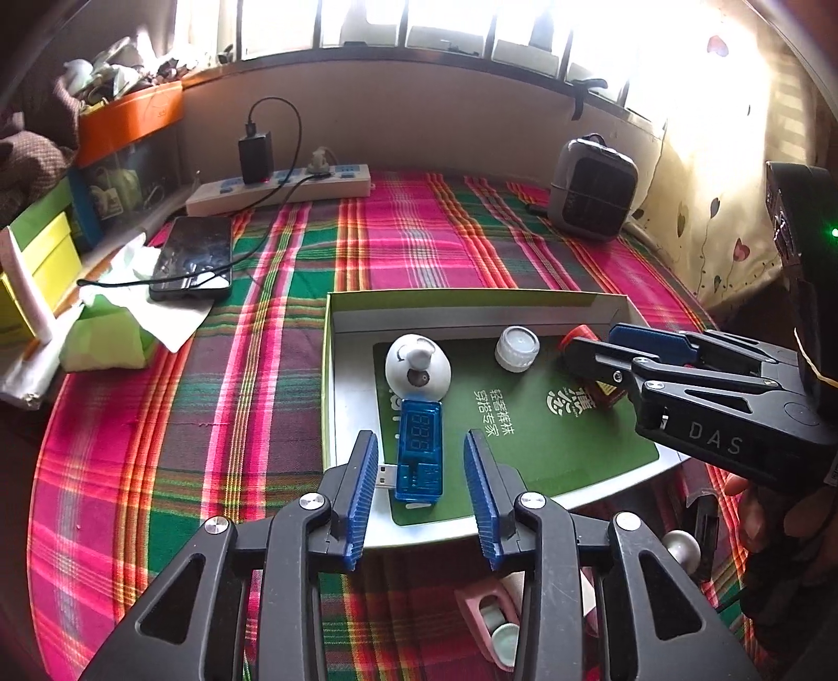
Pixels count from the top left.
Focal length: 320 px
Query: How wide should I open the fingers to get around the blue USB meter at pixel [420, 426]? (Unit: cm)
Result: 2.1 cm
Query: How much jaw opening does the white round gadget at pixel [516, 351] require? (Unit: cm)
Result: 2.7 cm
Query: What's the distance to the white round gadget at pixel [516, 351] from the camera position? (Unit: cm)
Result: 19.8 cm
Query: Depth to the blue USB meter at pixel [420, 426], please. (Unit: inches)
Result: 6.3 in
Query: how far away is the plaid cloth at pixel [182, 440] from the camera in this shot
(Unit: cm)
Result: 15.1 cm
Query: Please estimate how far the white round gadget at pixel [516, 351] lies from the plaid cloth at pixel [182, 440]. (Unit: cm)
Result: 21.6 cm
